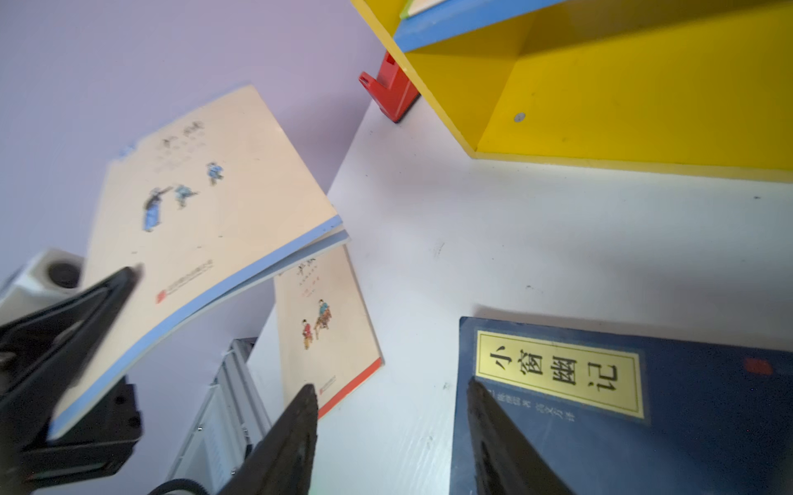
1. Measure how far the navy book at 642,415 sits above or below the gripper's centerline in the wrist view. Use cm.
down by 5.6
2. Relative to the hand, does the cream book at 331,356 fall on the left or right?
left
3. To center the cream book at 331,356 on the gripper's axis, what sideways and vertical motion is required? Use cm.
left by 7.0 / down by 17.6
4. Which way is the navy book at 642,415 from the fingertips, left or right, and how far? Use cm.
right by 13.5
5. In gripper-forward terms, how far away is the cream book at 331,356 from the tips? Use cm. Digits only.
17.7
